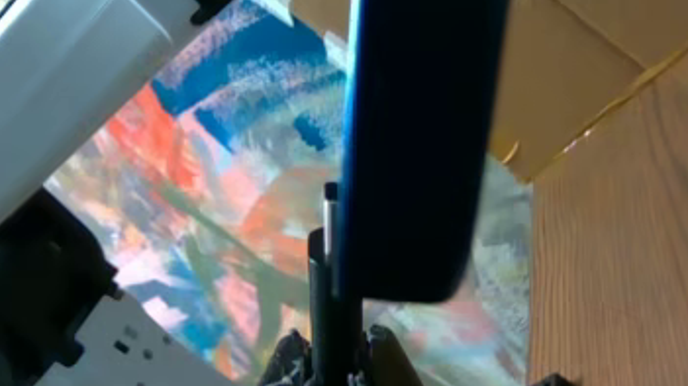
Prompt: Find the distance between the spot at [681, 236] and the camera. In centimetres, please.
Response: 54.8 centimetres

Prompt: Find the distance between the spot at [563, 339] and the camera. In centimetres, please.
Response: 60.6 centimetres

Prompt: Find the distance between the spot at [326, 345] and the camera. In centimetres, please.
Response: 8.6 centimetres

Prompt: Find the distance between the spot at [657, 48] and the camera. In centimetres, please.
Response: 73.0 centimetres

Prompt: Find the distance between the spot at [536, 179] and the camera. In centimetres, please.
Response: 86.1 centimetres

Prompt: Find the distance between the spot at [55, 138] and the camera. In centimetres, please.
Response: 25.5 centimetres

